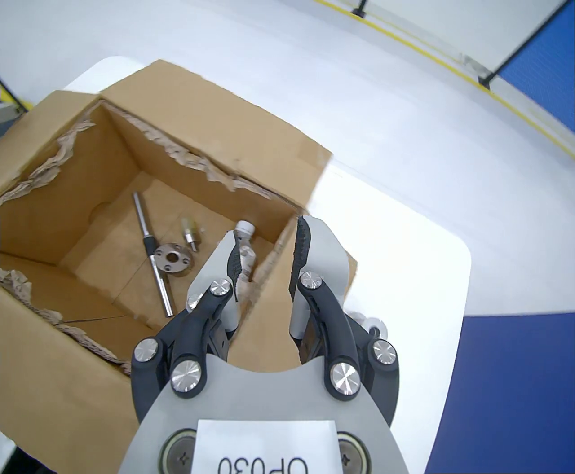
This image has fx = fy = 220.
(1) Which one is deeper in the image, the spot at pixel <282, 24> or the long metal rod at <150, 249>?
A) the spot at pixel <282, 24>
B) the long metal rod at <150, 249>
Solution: A
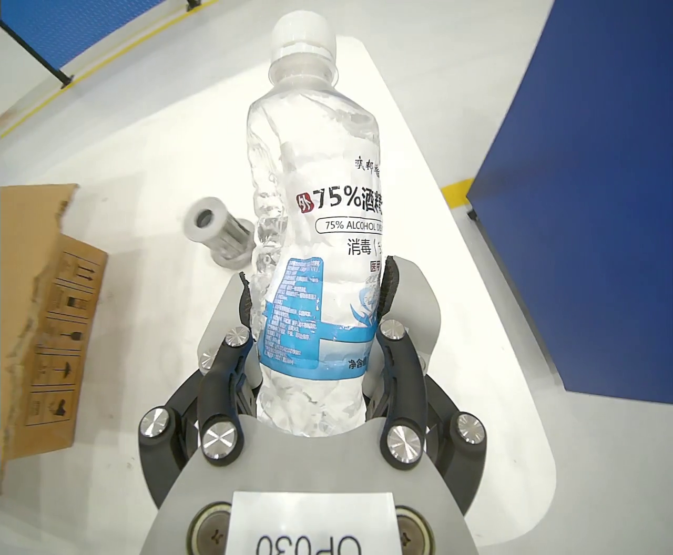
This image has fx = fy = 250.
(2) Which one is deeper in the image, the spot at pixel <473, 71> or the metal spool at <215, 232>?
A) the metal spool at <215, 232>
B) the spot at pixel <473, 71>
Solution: B
